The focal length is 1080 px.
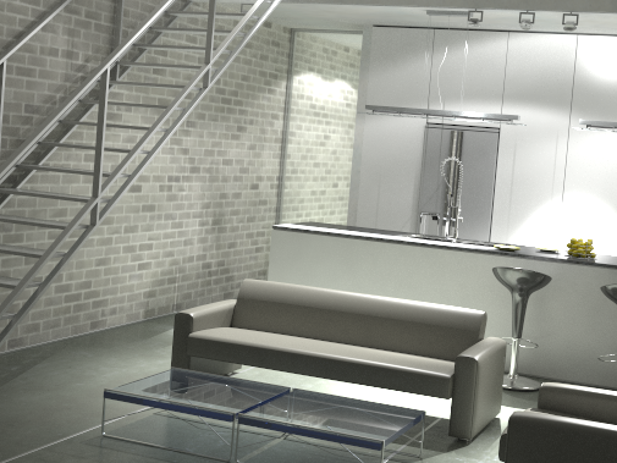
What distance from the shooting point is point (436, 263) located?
29.6ft

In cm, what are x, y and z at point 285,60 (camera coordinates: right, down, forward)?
(-26, -192, 1211)

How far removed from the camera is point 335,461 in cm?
603

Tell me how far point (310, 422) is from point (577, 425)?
4.75ft

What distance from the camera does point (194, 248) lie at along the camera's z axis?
1063cm

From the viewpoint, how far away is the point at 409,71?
1099 cm

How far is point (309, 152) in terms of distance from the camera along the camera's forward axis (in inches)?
479

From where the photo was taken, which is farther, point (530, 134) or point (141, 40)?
point (530, 134)

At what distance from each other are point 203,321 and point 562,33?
5.13m

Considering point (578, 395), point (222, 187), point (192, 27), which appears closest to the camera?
point (578, 395)

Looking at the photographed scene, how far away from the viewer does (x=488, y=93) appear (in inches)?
421

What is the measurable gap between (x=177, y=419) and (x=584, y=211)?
208 inches

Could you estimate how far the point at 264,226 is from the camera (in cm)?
1208

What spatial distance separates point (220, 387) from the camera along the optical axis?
641cm

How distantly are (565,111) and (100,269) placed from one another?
4.65 m

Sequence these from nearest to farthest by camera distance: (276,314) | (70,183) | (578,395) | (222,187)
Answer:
(578,395), (276,314), (70,183), (222,187)

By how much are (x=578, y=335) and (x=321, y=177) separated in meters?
4.28

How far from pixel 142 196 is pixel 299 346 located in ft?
10.3

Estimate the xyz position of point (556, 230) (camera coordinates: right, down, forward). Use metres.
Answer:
(2.41, -0.01, 10.50)

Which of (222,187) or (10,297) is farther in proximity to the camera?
(222,187)

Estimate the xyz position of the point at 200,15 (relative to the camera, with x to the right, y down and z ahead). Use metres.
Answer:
(-0.94, -1.89, 9.43)

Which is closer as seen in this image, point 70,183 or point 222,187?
point 70,183

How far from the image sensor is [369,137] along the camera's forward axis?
11.2 m
